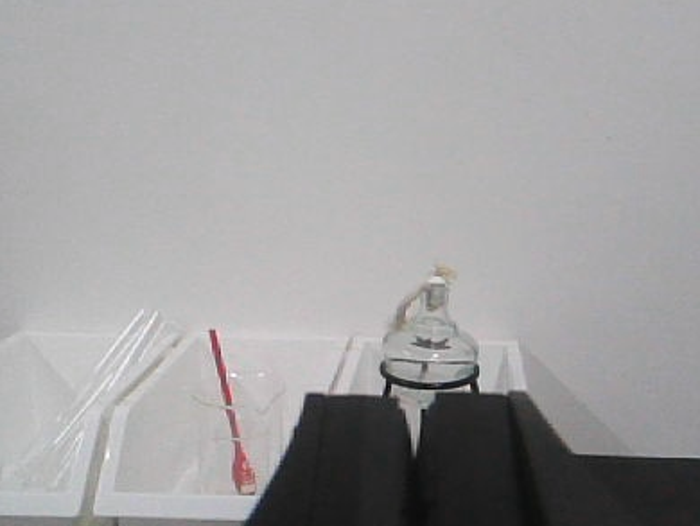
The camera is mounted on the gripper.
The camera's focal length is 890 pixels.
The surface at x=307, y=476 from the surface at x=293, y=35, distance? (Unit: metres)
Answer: 0.716 m.
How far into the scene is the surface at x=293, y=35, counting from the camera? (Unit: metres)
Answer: 0.776 m.
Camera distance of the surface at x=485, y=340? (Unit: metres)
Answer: 0.825 m.
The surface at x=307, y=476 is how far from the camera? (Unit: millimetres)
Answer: 97 mm.
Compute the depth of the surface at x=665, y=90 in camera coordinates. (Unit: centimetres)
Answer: 75.3 cm.
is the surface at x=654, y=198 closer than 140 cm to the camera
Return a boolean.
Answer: True
